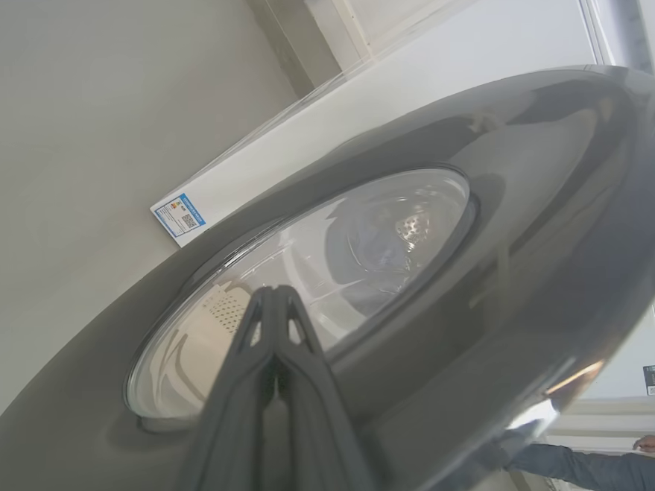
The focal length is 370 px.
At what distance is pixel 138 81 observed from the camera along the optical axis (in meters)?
0.71

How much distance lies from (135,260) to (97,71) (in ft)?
1.25

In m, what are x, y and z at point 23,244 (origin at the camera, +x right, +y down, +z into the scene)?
(-0.453, -0.001, 0.490)

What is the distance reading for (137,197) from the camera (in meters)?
0.66

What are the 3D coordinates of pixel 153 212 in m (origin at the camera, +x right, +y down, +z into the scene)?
(-0.338, -0.063, 0.674)

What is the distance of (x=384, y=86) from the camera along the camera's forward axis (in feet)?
1.27

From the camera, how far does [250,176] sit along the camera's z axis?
1.745 feet

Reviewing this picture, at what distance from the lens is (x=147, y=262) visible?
63.9 centimetres

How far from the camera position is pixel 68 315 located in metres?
0.52

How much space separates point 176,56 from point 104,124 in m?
0.27

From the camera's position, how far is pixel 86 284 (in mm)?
550

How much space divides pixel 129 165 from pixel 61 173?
0.410 feet

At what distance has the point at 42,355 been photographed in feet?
1.57

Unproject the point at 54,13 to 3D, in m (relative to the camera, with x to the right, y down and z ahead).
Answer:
(-0.507, -0.433, 0.591)

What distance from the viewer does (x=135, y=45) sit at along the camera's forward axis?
2.345ft

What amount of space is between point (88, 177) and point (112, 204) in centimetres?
6.1
